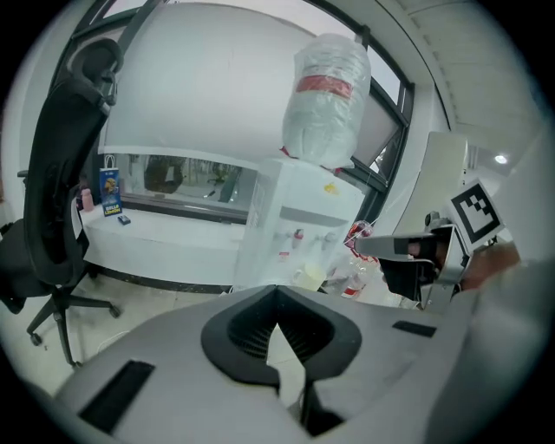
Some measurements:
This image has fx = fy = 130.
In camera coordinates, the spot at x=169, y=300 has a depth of 0.584 m.
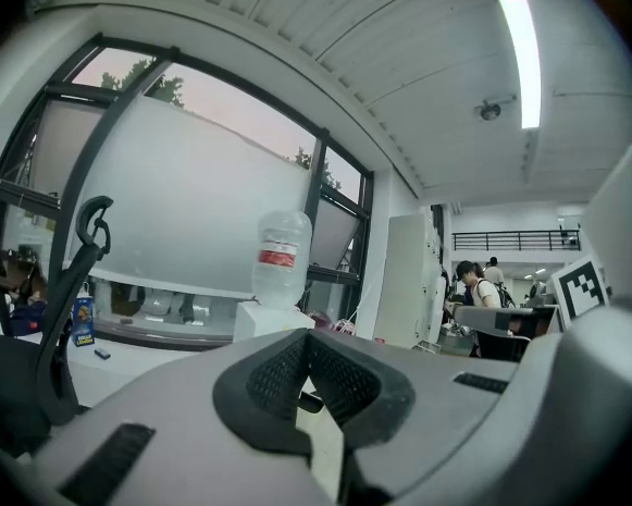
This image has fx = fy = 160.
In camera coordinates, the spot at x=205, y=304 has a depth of 0.894 m.
